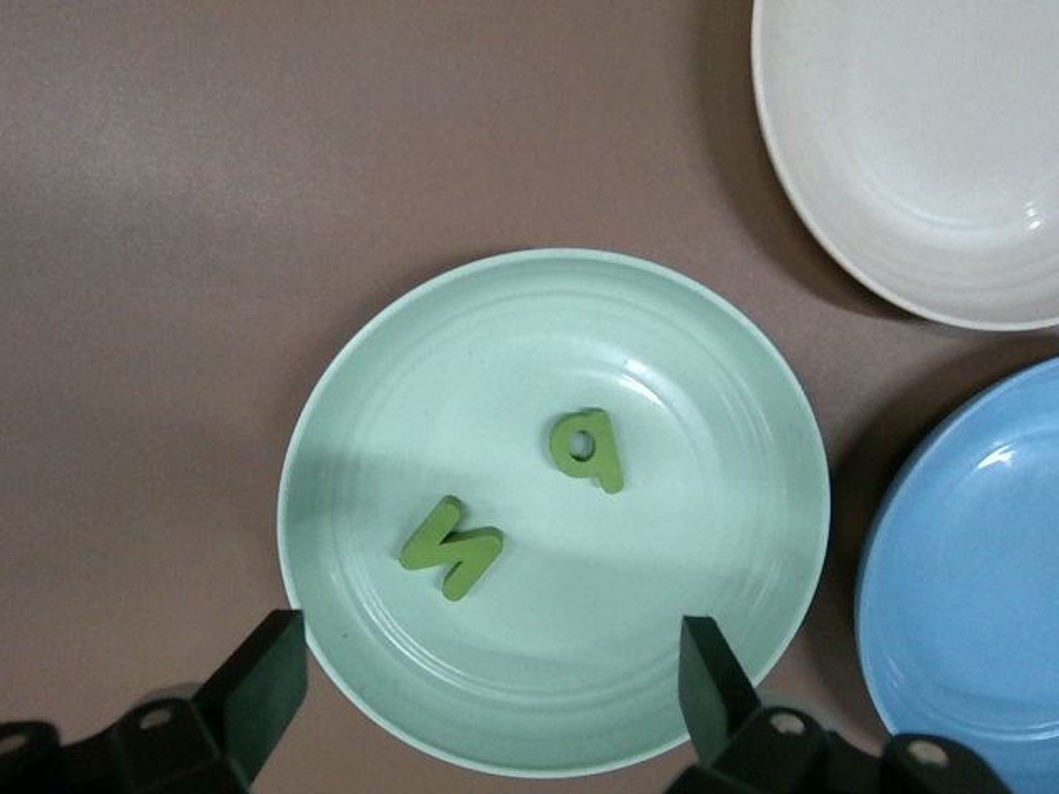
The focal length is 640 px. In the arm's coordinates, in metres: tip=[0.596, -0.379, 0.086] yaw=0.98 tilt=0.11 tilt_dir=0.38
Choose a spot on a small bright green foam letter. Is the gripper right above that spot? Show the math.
Small bright green foam letter: pixel (436, 545)
Going straight down, the gripper lands at: (489, 540)
Gap right in the image ≈ -0.020 m
Gap up in the image ≈ -0.001 m
Image right, in the arm's axes = (cos(yaw), sin(yaw)) = (cos(0.98), sin(0.98)) = (0.557, 0.830)
Image up, in the arm's axes = (-sin(yaw), cos(yaw)) = (-0.830, 0.557)
Move = gap right × image right + gap up × image up = -0.020 × (0.557, 0.830) + (-0.001) × (-0.830, 0.557) = (-0.010, -0.017) m
Target = tip + move = (0.596, -0.379) + (-0.010, -0.017) = (0.586, -0.396) m
Length of the move = √((-0.010)² + (-0.017)²) = 0.01972 m
Lined up (within 0.02 m)? 0.01972 < 0.02, so yes
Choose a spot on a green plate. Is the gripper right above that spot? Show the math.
Green plate: pixel (535, 677)
Going straight down, the gripper lands at: (489, 540)
Gap right in the image ≈ 0.017 m
Gap up in the image ≈ -0.061 m
Image right, in the arm's axes = (cos(yaw), sin(yaw)) = (cos(0.98), sin(0.98)) = (0.557, 0.830)
Image up, in the arm's axes = (-sin(yaw), cos(yaw)) = (-0.830, 0.557)
Move = gap right × image right + gap up × image up = 0.017 × (0.557, 0.830) + (-0.061) × (-0.830, 0.557) = (0.060, -0.020) m
Target = tip + move = (0.596, -0.379) + (0.060, -0.020) = (0.656, -0.399) m
Length of the move = √(0.060² + (-0.020)²) = 0.063 m
Lined up (within 0.02 m)? 0.063 ≥ 0.02, so no
